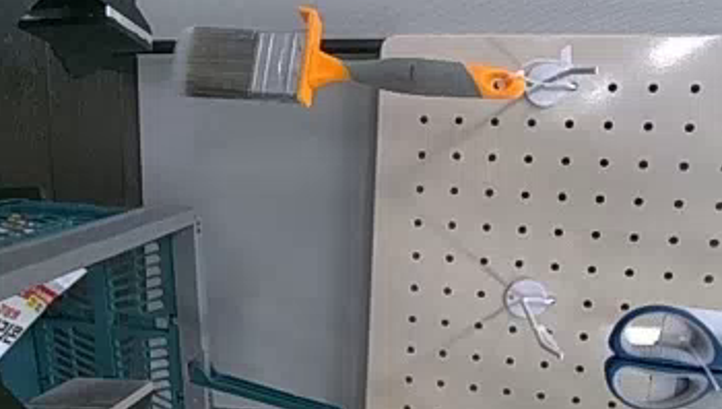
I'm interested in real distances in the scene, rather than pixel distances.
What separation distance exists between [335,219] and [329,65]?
0.173 metres

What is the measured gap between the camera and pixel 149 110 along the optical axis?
1.527ft

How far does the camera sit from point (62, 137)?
16.60 inches

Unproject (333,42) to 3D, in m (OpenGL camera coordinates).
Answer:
(-0.024, 0.140, -0.392)

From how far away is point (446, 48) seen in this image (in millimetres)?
369

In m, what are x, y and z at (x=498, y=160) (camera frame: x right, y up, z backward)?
(0.113, 0.036, -0.368)

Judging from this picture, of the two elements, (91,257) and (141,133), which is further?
(141,133)

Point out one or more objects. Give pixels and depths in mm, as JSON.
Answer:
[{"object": "paintbrush", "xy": [322, 65], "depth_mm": 302}]

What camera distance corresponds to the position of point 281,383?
46.8 centimetres

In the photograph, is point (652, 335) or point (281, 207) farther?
point (281, 207)

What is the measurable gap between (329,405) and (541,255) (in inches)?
8.20

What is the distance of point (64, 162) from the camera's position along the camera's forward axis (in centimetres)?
42.6

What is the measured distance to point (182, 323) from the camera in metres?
0.328

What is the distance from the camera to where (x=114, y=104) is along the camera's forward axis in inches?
18.12

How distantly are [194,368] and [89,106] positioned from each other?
280mm

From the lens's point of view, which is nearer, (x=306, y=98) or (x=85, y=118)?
(x=306, y=98)

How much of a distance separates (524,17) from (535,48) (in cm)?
4.5

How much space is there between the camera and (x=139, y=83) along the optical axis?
0.466 metres
